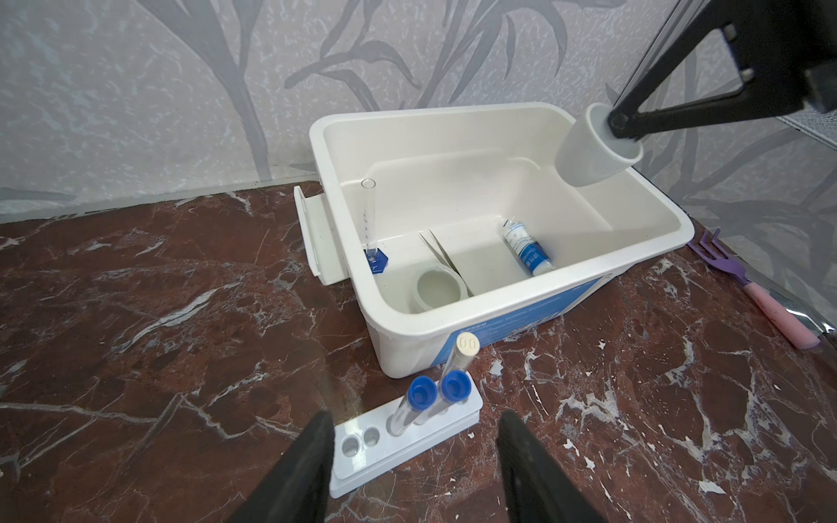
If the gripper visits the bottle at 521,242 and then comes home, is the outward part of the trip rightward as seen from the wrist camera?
yes
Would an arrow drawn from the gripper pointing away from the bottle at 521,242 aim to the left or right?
left
